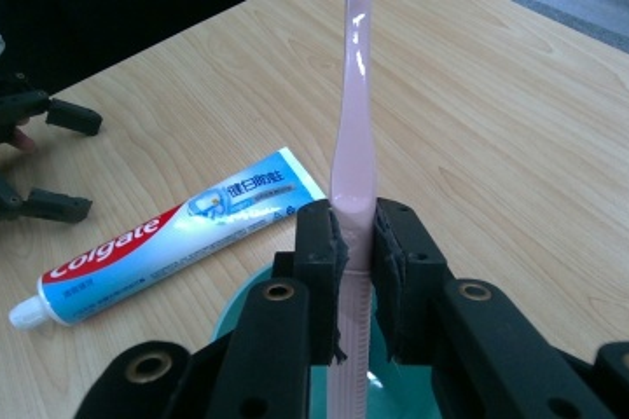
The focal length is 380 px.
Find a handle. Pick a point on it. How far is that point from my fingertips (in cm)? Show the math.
Where the fingertips would meet: at (349, 231), depth ≈ 11.2 cm
Handle: at (353, 166), depth ≈ 9.5 cm
Forward = object depth − fingertip depth = 9.5 − 11.2 = -1.7 cm
Right of the fingertips ≈ 0.0 cm
Down from the fingertips ≈ -1.7 cm
Distance = √(forward² + right² + down²) = √((-1.7)² + 0.0² + (-1.7)²) = 2.4 cm
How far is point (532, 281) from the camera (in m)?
0.233
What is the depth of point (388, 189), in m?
0.281
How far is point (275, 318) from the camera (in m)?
0.063
